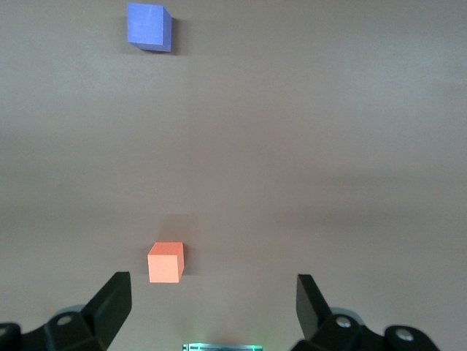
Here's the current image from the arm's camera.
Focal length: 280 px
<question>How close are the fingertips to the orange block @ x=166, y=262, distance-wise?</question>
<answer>43.8 cm</answer>
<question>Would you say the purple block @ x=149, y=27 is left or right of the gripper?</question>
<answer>left</answer>
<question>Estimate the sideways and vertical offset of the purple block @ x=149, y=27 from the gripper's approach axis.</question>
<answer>left: 12.8 cm, then up: 27.0 cm</answer>
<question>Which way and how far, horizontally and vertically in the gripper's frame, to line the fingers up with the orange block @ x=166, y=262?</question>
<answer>left: 12.5 cm, then down: 15.8 cm</answer>
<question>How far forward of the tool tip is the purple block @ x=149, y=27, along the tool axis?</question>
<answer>33.6 cm</answer>
